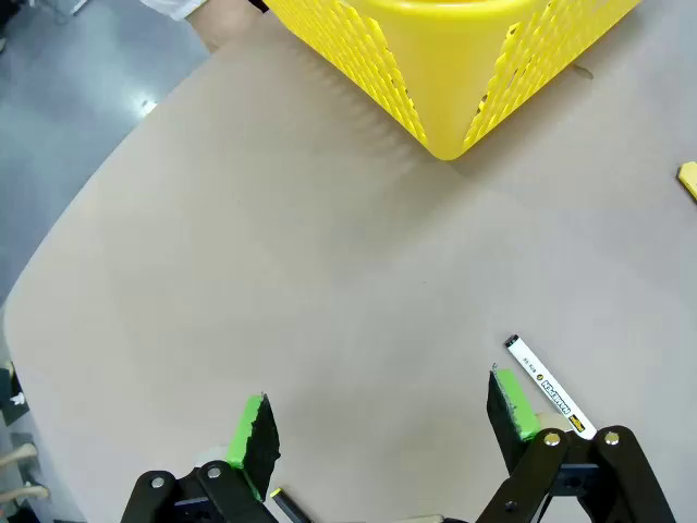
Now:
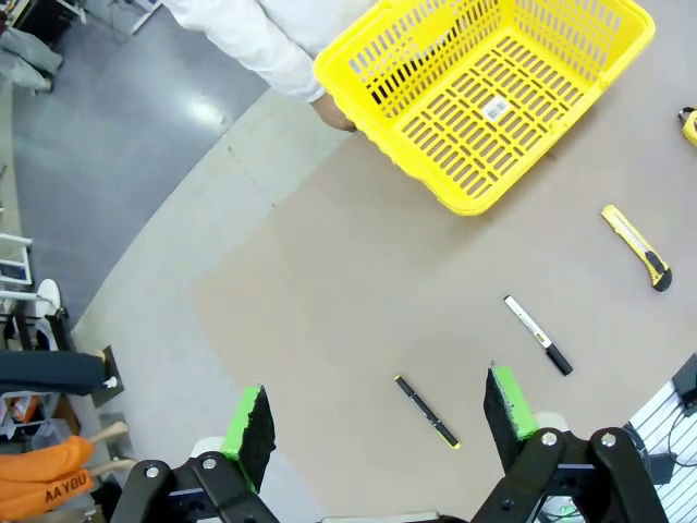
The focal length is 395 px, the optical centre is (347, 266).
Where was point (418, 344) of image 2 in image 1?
[317, 430]
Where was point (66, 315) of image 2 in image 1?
out of view
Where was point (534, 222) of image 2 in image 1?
[563, 182]
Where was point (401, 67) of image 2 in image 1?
out of view
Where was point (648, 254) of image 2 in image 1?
out of view
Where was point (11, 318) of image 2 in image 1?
out of view
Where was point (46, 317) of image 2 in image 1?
out of view
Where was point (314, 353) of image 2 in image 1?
[135, 421]
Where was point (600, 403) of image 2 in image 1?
out of view
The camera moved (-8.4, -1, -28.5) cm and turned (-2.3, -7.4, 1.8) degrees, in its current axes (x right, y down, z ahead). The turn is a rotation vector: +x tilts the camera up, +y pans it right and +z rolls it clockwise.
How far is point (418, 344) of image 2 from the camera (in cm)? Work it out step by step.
Match in image 1: (317, 430)
Lens distortion: too large to triangulate
Depth by eye ≈ 53.4 cm
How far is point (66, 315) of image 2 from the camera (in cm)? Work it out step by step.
Match in image 1: out of view, so can't triangulate
Depth by eye ≈ 217.6 cm
